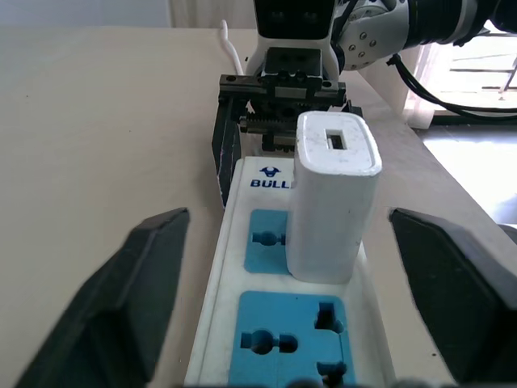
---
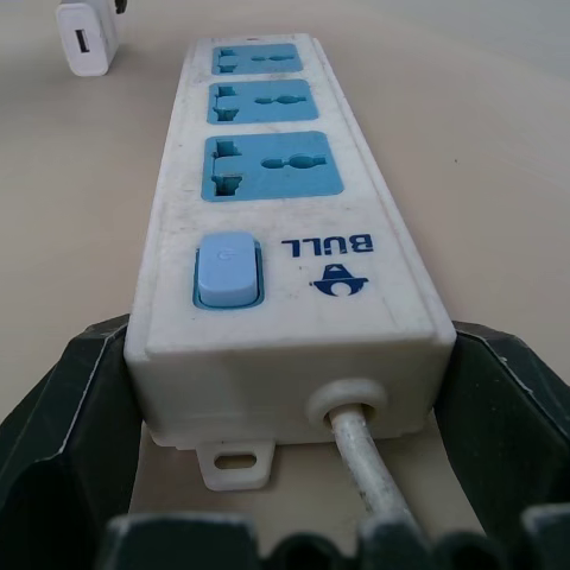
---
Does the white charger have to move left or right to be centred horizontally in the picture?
right

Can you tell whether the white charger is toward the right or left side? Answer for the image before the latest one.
right

